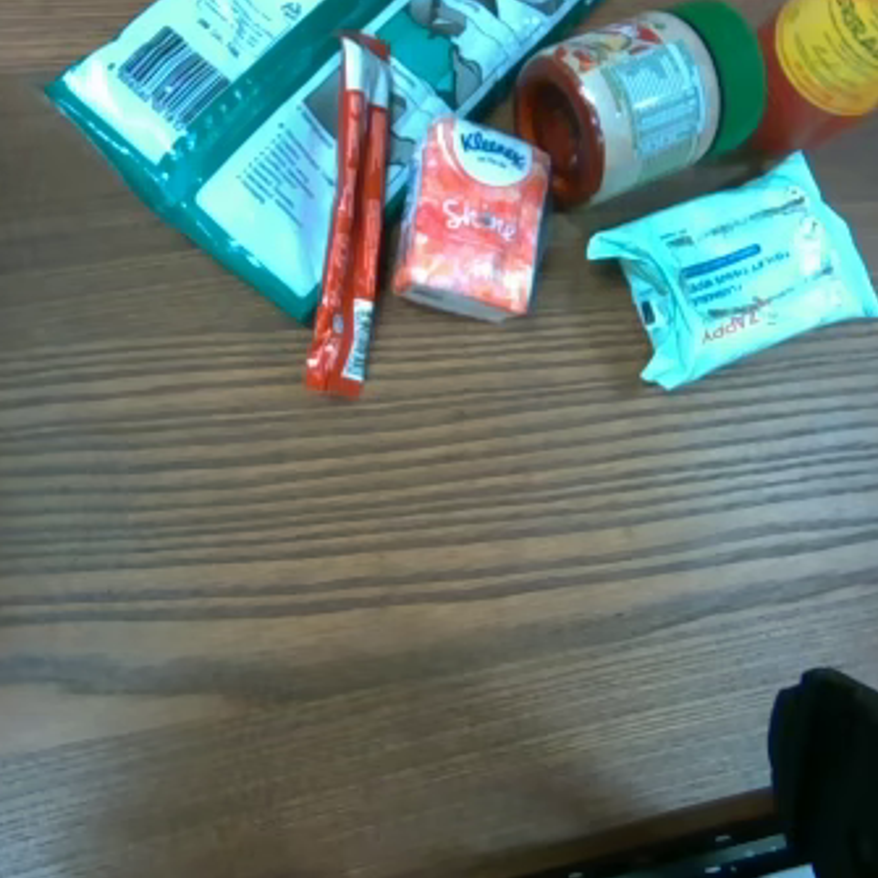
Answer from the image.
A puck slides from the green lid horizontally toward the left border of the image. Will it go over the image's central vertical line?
yes
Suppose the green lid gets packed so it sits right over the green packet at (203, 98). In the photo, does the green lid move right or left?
left
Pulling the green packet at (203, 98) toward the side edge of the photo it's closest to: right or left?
left
